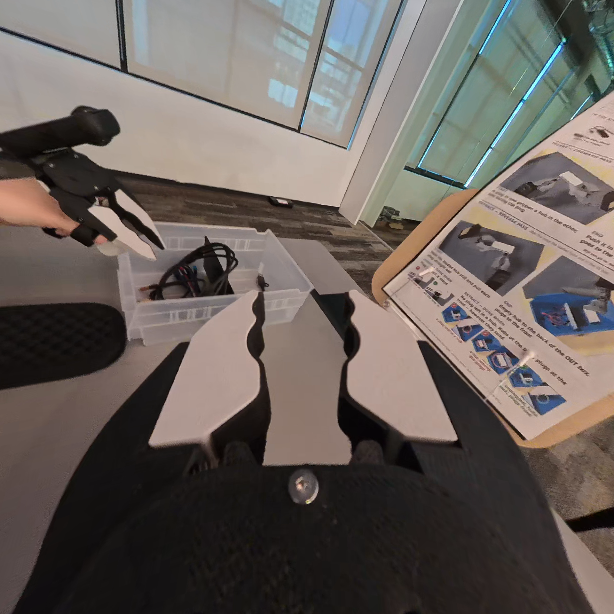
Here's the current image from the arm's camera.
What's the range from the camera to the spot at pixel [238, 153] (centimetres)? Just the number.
259.4
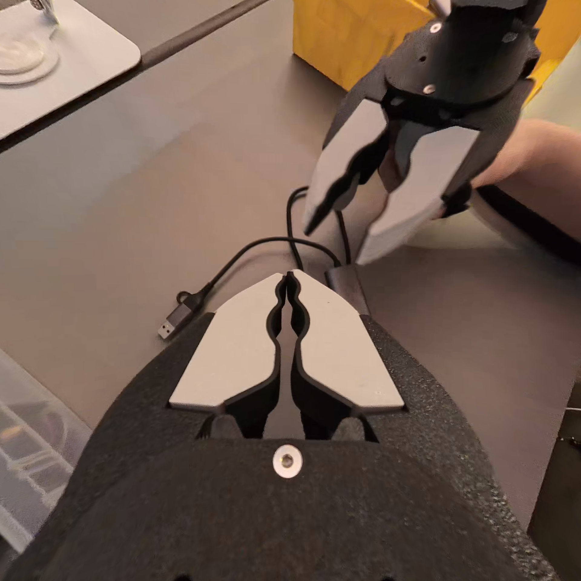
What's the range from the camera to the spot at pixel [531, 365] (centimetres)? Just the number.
23.6
